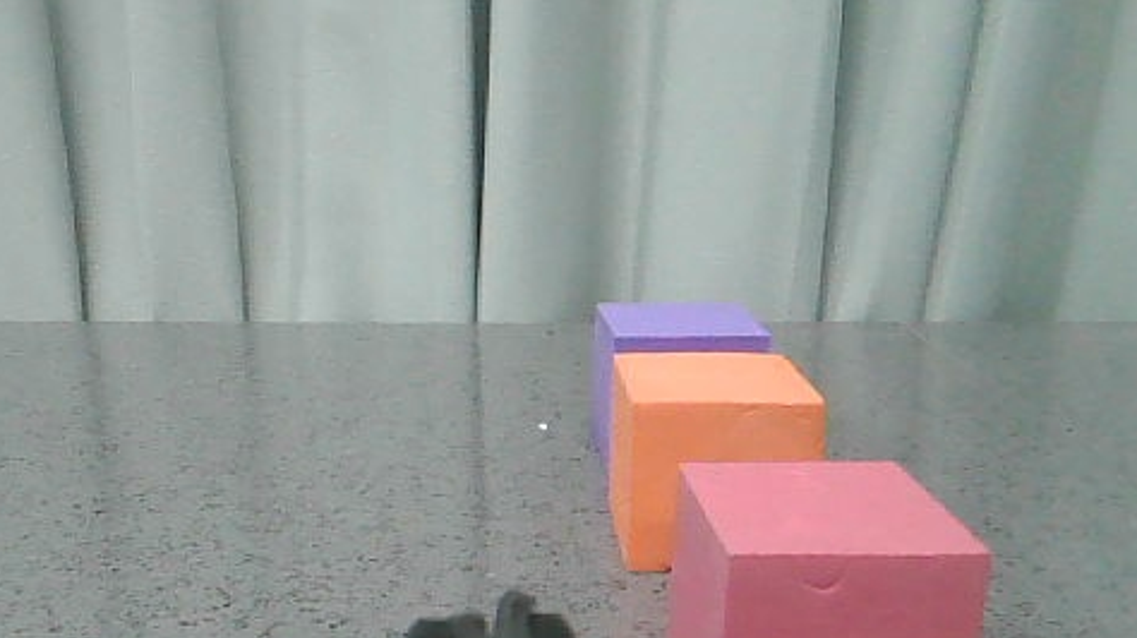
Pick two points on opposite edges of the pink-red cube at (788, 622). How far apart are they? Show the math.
Real size ≈ 8.0 cm
Edge pixels: (670, 622), (982, 622)
Size in pixels = 982 - 670 = 312 px
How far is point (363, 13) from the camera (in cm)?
67.6
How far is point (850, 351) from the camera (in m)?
0.659
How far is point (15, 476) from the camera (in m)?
0.480
